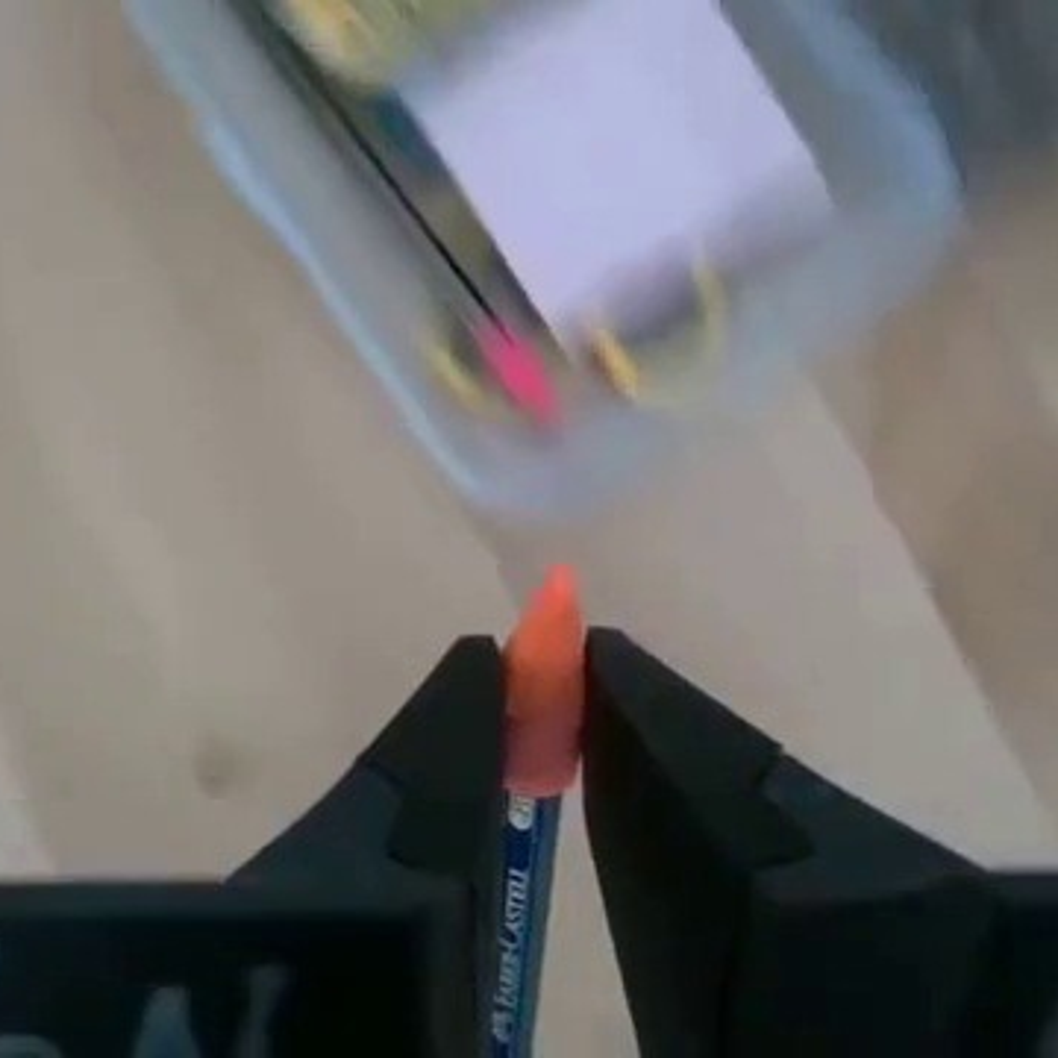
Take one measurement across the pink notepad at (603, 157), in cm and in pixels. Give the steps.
Physical size: about 7.5 cm
Edges: (489, 228), (754, 64)
Size in the image = sqrt((754 - 489)^2 + (228 - 64)^2) = 312 px
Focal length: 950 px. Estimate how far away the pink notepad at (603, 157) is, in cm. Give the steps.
Depth = focal length * physical size / size in the image = 950 * 7.5 / 312 = 22.8 cm
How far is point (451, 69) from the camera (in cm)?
23.7
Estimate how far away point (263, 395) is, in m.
0.258
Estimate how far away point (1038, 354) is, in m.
0.235
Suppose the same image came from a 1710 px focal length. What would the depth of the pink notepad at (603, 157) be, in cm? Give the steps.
Depth = focal length * physical size / size in the image = 1710 * 7.5 / 312 = 41.1 cm
